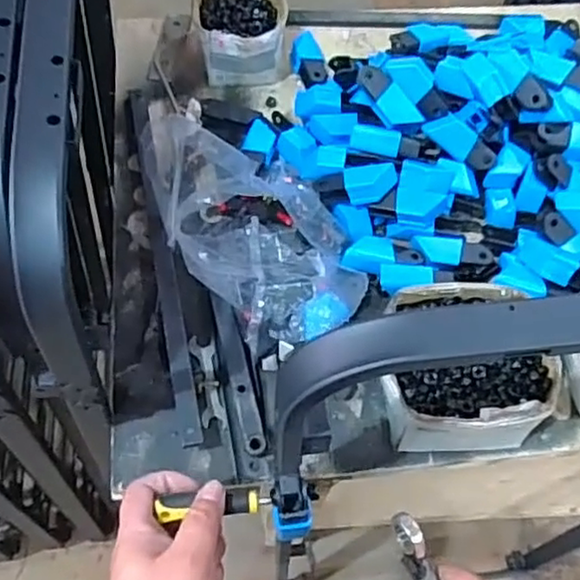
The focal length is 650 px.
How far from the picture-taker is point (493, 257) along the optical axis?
2.341ft

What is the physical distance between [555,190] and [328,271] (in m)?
0.264

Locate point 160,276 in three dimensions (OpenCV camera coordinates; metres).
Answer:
(-0.133, -0.014, 0.672)

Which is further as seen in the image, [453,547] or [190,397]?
[453,547]

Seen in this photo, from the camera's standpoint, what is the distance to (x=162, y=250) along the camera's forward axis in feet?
2.252

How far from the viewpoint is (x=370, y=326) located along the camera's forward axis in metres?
0.360

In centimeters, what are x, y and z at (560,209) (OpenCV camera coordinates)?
(28.8, -8.6, 69.5)

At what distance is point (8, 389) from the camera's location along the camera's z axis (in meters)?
0.526

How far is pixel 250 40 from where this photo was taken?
0.770 meters

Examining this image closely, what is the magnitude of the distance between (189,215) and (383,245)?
0.214 m

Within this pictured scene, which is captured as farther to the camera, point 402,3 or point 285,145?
point 402,3

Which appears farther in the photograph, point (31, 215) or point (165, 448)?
point (165, 448)

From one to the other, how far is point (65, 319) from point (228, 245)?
28.5 cm

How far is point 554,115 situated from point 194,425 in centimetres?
51.1

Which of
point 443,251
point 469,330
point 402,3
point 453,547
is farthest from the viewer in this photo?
point 402,3

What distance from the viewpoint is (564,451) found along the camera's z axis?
2.101 feet

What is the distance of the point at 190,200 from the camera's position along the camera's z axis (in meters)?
0.722

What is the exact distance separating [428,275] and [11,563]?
3.290 feet

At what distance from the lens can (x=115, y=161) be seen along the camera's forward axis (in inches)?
29.99

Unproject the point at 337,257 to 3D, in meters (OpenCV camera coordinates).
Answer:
(0.051, -0.035, 0.700)

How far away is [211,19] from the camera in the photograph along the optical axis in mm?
805

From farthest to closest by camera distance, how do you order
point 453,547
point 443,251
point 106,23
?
1. point 453,547
2. point 106,23
3. point 443,251

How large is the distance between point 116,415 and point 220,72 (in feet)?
1.438
